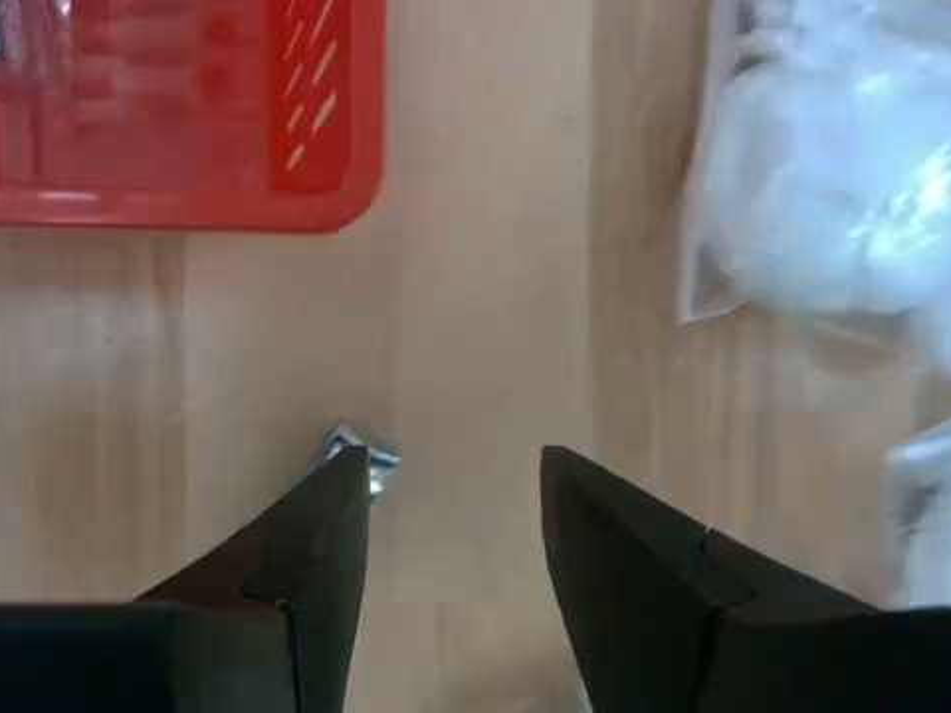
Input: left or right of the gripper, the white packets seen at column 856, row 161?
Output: Pretty sure it's right.
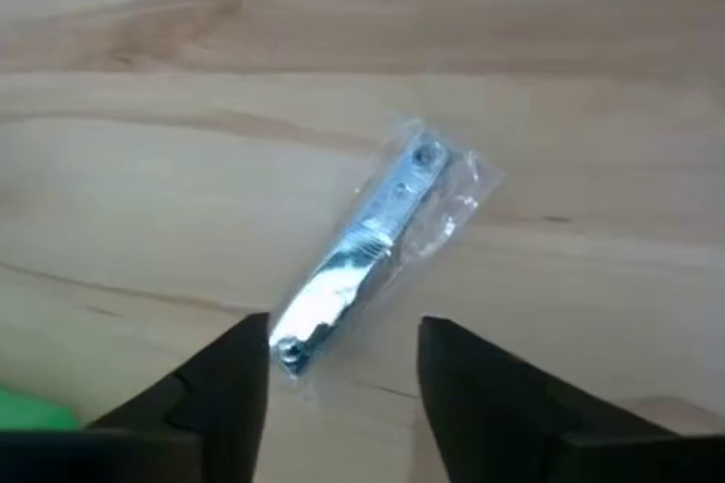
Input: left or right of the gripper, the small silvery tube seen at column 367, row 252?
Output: Pretty sure it's right.
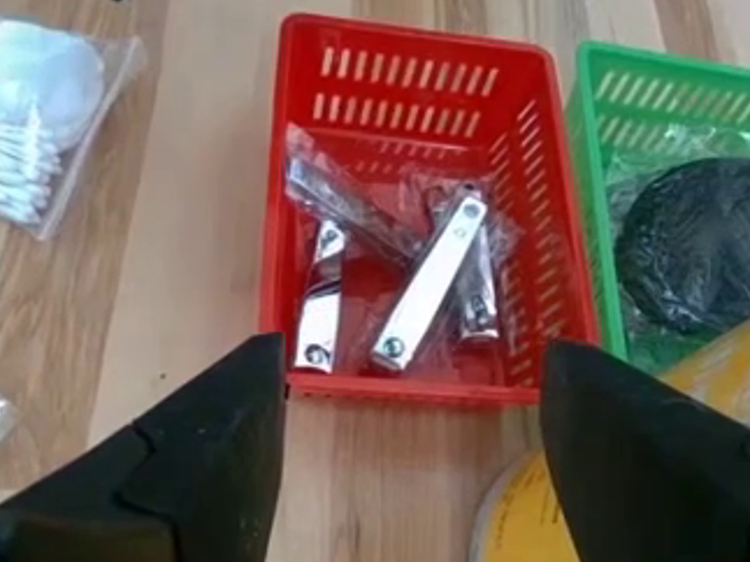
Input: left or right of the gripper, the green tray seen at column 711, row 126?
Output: Pretty sure it's right.
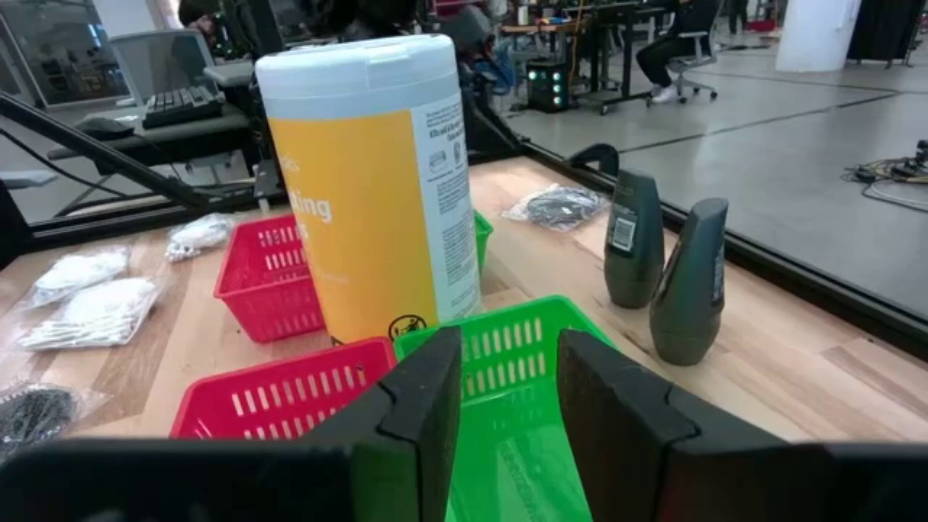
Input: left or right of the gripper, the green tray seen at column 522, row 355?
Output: Pretty sure it's right.
